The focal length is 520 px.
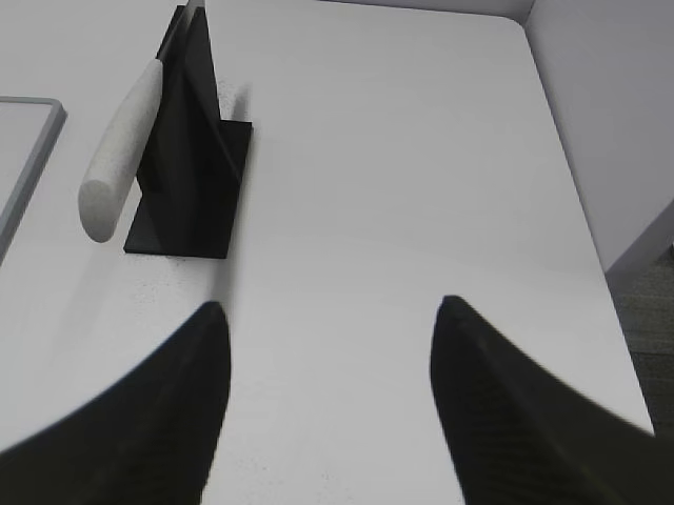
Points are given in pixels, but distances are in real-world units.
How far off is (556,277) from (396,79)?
10.65 inches

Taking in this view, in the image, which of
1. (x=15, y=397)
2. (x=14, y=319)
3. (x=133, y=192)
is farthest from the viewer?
(x=133, y=192)

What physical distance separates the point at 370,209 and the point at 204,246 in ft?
0.471

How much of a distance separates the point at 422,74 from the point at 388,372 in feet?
1.137

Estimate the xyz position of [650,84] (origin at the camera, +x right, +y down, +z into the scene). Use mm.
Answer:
(237, -113, 397)

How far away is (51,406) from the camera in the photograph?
0.336 metres

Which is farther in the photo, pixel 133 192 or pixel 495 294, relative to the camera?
pixel 133 192

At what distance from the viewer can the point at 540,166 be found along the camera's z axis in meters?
0.499

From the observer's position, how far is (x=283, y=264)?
1.353 feet

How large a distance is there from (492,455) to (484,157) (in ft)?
1.464

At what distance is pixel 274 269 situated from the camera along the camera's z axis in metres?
0.409

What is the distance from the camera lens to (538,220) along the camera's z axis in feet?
1.507

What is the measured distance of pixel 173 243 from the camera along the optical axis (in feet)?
1.302

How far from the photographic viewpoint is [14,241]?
407 millimetres

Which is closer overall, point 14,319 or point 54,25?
point 14,319

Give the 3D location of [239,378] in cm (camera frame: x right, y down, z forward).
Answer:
(-6.8, 10.0, 35.5)

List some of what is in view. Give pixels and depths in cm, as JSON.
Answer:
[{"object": "stand", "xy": [195, 157], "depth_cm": 40.3}]

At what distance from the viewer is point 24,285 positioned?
0.385m
